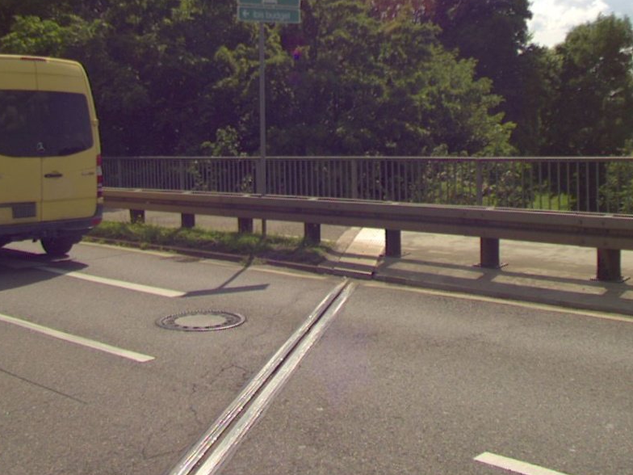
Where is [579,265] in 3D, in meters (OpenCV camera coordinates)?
(2.86, 0.28, 9.06)

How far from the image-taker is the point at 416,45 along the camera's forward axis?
78.1 ft

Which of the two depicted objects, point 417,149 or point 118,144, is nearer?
point 118,144

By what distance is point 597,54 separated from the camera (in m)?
66.4

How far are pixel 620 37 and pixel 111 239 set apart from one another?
6382 centimetres

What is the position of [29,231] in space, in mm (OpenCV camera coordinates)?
(-3306, -60, 9190)

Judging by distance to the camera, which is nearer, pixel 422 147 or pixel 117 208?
pixel 117 208

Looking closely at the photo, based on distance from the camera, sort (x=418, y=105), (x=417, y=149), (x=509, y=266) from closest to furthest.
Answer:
1. (x=509, y=266)
2. (x=418, y=105)
3. (x=417, y=149)

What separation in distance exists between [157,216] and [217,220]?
57.4 inches

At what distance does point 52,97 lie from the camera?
368 inches

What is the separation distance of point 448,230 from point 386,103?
1015 cm

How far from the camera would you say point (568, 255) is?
385 inches

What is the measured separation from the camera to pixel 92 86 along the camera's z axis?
383 inches

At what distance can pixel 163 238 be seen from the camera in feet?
40.2

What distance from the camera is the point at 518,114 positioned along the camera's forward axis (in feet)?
164

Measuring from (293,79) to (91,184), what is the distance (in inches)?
359

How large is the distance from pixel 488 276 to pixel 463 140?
72.9 ft

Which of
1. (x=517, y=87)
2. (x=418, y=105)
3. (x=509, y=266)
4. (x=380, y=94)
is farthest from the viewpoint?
(x=517, y=87)

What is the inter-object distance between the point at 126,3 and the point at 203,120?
4.29m

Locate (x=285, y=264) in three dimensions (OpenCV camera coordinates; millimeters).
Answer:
(-398, 320, 10138)

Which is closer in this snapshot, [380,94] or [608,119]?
[380,94]

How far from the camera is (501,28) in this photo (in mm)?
49531

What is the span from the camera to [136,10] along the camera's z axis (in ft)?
68.9
